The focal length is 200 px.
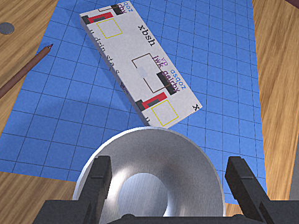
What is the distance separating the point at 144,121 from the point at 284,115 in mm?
286

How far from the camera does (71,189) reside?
0.27 meters

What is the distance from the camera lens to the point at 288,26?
49.7 centimetres

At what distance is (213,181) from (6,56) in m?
0.34

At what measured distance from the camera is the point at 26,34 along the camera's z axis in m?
0.32

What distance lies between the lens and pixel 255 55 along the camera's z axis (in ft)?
1.42

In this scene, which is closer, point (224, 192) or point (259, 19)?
point (224, 192)

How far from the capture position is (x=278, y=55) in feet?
1.48

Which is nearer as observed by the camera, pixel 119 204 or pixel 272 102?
pixel 119 204

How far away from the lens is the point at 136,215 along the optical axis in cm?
26.9

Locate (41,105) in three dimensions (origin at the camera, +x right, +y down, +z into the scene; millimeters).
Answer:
(-153, -10, 292)

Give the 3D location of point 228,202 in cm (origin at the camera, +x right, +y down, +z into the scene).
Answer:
(12.1, 13.8, 30.9)

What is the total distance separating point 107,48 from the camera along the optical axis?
1.062 feet

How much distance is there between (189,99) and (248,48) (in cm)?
21.4

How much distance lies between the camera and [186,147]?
268mm

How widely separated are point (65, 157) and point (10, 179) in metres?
0.07
